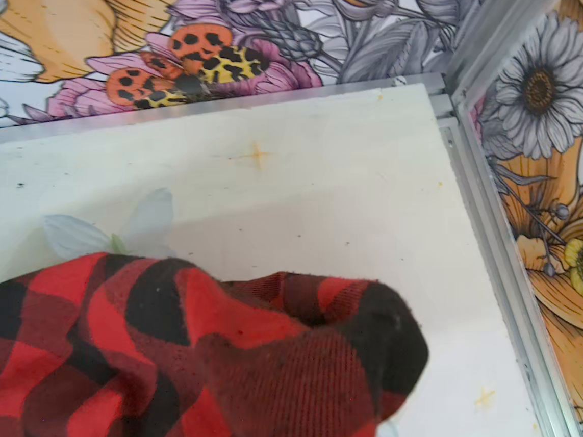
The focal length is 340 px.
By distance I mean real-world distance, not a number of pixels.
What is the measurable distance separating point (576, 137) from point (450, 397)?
253mm

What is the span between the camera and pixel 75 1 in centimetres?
27.7

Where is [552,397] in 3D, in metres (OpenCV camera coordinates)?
(0.272, 0.175, 0.308)

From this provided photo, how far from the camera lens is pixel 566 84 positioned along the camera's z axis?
0.951 ft

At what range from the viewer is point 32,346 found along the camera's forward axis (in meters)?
0.239

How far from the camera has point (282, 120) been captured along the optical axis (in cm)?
36.5

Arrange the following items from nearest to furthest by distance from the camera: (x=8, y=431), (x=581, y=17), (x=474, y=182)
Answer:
(x=8, y=431) → (x=581, y=17) → (x=474, y=182)

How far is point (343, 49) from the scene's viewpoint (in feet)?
1.185

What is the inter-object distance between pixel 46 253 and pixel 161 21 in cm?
20.3

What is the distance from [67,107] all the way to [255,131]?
0.575 ft

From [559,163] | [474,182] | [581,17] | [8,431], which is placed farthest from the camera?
[474,182]

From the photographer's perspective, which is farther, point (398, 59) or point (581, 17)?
point (398, 59)

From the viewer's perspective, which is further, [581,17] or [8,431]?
[581,17]

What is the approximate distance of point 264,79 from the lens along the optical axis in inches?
14.99

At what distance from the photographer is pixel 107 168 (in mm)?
345

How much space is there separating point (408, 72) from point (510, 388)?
345 millimetres

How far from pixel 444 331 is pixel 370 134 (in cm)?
20.3

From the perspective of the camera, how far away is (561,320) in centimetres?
32.6

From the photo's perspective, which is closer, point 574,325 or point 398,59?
point 574,325

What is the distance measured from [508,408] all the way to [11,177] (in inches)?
19.09

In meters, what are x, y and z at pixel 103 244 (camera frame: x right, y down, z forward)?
(-0.159, 0.023, 0.323)

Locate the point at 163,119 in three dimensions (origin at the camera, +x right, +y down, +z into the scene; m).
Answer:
(-0.120, -0.088, 0.363)

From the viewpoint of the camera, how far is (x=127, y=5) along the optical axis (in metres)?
0.286
